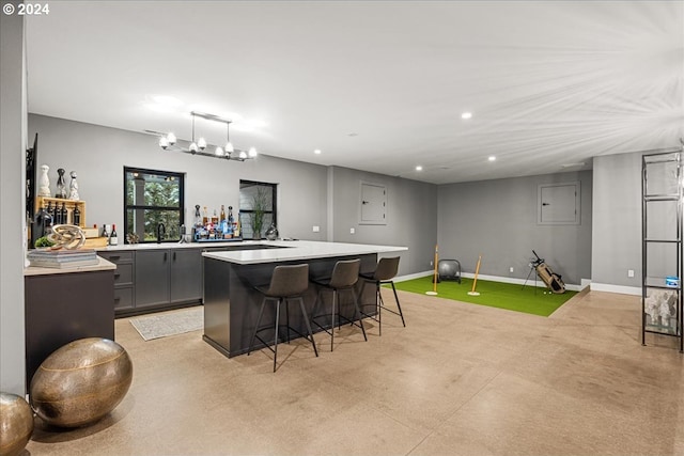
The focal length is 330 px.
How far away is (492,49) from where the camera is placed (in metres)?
2.51

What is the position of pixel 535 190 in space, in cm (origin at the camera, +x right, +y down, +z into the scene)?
(468, -90, 805)

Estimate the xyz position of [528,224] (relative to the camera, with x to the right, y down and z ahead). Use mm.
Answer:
(4574, -79, 8180)

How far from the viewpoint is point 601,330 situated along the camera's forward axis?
4.02 m

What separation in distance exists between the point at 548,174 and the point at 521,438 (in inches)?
291

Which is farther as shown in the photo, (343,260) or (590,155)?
(590,155)

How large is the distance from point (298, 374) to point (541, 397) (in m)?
1.87

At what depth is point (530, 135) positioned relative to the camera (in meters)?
4.72

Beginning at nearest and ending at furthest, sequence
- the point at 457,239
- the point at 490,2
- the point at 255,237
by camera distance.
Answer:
the point at 490,2
the point at 255,237
the point at 457,239

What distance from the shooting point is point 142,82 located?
3.13 meters

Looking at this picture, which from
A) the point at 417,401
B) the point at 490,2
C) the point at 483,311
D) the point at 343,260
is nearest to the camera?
the point at 490,2

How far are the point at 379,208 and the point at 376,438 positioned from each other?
6.45 meters

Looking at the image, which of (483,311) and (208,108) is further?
(483,311)

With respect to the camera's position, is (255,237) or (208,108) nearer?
(208,108)

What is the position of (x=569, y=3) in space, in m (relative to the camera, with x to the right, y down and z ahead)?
(1.36, -1.34, 1.99)

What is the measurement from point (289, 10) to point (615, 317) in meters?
5.37

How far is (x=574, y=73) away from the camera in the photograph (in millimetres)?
2867

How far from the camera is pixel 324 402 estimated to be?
2367mm

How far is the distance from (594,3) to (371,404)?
291cm

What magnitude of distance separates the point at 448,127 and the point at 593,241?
3.87 m

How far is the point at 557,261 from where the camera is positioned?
306 inches

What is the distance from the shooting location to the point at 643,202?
11.2 feet

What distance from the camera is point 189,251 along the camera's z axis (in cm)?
492
